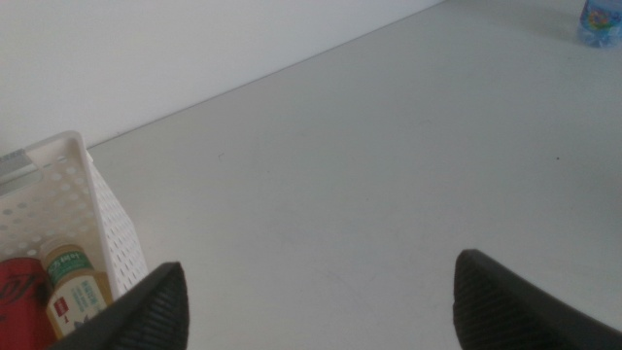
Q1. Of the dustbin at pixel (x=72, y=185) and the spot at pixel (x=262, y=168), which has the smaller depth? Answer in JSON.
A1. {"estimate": "dustbin at pixel (x=72, y=185)"}

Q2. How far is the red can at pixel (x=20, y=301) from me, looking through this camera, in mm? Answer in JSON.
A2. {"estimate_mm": 410}

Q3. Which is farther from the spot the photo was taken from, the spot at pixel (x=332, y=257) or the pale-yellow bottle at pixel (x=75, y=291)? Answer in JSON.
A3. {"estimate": "spot at pixel (x=332, y=257)"}

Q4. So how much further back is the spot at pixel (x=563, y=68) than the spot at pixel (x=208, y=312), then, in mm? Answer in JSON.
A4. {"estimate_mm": 119}

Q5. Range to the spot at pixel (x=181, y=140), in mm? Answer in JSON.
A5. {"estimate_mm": 618}

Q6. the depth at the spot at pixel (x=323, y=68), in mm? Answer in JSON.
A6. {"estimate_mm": 664}

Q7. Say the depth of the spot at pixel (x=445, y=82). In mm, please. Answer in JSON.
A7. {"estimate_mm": 600}

